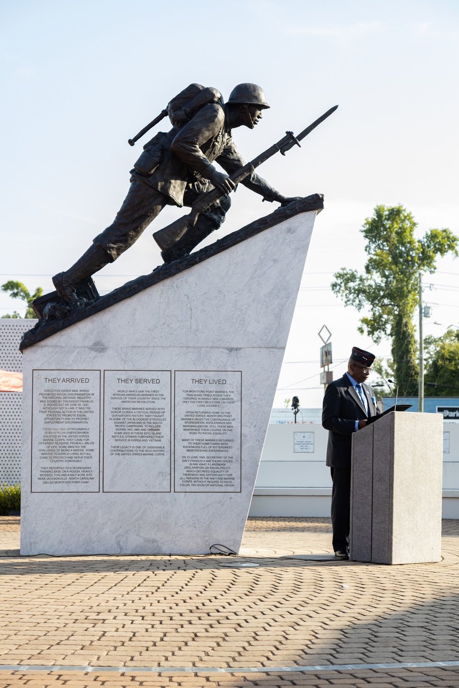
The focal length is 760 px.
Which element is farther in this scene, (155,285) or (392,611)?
(155,285)

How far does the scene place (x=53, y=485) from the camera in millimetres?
7449

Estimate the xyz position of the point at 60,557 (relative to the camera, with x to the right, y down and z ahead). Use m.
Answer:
(-1.60, 2.03, 7.23)

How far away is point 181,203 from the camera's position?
8258 millimetres

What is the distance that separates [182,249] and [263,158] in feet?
4.36

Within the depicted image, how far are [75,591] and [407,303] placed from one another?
41.8 metres

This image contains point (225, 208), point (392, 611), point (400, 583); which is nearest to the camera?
point (392, 611)

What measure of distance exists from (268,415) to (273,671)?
4.19m

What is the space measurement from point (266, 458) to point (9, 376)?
537cm

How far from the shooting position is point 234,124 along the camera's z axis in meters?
8.09

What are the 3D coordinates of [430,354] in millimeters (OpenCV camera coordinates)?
(15425, 827, 58375)

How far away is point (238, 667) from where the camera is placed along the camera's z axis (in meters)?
3.57

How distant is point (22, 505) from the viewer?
24.6 ft

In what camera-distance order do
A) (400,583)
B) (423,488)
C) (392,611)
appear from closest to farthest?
(392,611) < (400,583) < (423,488)

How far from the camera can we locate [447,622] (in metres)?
4.57

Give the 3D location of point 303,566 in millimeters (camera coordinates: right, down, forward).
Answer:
(653, 1960, 6715)

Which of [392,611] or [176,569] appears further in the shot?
[176,569]

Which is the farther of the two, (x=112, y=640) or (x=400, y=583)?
(x=400, y=583)

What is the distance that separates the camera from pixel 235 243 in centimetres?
774

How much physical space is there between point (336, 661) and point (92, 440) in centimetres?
427

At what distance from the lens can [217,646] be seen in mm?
3922

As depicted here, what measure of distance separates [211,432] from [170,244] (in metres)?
2.08

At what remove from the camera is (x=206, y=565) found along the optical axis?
6.73m
